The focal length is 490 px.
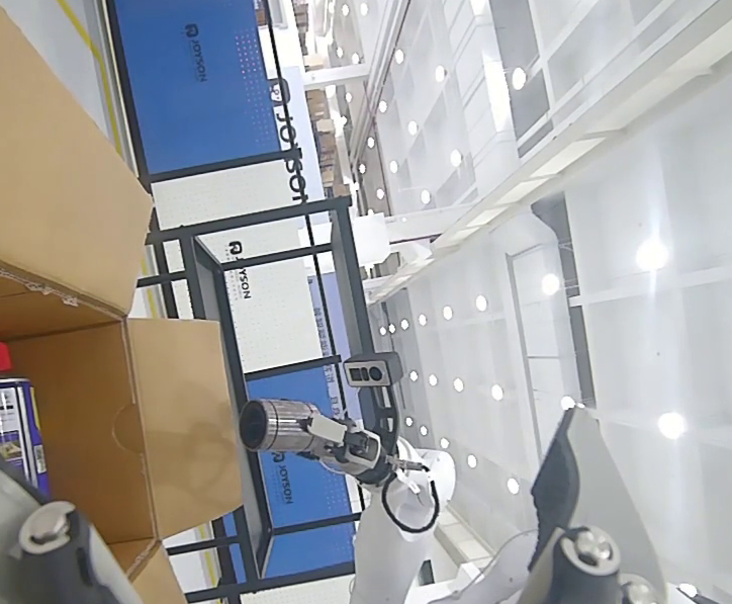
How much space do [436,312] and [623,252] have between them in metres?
2.752

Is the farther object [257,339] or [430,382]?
[430,382]

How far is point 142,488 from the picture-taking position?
44.4 centimetres

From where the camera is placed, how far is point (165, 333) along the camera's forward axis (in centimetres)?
51.0

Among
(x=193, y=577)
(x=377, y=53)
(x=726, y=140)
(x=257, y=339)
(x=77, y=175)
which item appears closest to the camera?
(x=77, y=175)

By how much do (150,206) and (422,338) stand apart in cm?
689.4

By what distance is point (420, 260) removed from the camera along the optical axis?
268.77 inches

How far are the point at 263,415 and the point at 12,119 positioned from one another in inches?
12.10

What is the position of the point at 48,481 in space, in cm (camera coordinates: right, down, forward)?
(-31.5, 17.2, 42.9)

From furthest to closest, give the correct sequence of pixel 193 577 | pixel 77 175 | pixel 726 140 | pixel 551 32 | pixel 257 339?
pixel 551 32
pixel 726 140
pixel 257 339
pixel 193 577
pixel 77 175

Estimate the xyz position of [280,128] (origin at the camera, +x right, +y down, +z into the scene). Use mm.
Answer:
(-613, -1218, 3645)

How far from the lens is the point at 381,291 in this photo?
23.502ft

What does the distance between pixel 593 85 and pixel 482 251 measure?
217.5 centimetres

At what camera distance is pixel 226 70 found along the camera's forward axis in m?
3.583

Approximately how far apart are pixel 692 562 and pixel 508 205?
4079 mm

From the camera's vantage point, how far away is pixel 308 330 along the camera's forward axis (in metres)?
3.323

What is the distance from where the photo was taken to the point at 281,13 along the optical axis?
3882 millimetres

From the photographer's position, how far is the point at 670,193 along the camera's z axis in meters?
4.492

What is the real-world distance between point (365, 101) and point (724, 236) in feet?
14.202

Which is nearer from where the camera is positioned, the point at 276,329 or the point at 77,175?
the point at 77,175

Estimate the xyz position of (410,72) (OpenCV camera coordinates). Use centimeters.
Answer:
(53.7, -278.3, 649.3)

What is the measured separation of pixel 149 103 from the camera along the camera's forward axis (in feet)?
11.340

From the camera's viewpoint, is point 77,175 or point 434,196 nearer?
point 77,175
